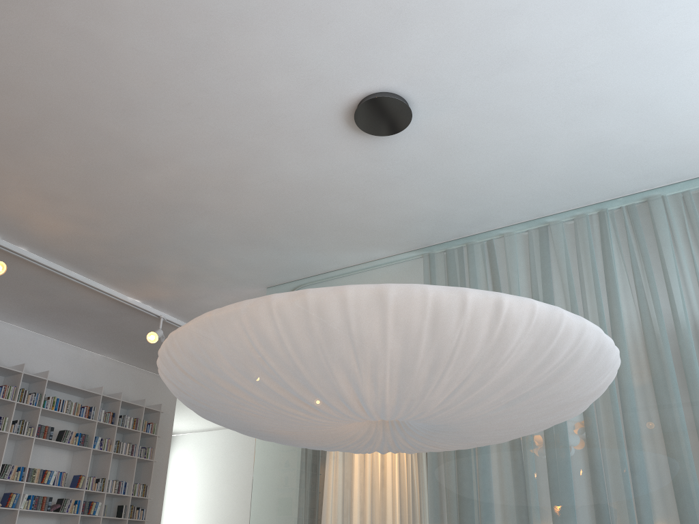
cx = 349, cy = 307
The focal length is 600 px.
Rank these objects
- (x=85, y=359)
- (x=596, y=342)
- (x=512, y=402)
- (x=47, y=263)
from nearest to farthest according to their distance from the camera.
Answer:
(x=596, y=342) < (x=512, y=402) < (x=47, y=263) < (x=85, y=359)

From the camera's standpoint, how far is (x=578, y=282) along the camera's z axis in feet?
9.88

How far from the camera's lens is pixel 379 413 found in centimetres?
170

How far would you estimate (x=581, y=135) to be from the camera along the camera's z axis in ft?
8.61

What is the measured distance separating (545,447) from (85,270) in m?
2.97

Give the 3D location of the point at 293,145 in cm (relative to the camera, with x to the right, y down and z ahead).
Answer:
(-25, -73, 271)

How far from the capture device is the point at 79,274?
13.0ft

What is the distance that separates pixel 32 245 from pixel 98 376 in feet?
6.86

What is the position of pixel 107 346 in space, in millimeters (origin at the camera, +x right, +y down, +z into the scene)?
(-2113, 346, 5270)

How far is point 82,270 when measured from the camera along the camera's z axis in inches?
154

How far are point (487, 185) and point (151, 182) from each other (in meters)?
1.66

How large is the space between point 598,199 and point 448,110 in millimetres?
1069

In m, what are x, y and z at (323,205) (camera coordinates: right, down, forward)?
(-0.14, -0.53, 3.16)

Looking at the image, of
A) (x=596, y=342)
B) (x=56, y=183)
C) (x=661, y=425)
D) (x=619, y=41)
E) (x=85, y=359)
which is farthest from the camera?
(x=85, y=359)

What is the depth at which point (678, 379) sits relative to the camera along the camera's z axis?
2.63 m

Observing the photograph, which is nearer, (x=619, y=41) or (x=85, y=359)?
(x=619, y=41)

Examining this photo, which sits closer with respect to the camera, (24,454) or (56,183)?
(56,183)

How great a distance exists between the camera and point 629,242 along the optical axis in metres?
2.95

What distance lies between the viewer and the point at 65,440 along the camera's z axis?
4791 millimetres

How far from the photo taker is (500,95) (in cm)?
241

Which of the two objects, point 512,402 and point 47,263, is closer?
point 512,402

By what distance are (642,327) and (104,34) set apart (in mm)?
2546

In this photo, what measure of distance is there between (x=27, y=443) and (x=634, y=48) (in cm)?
465
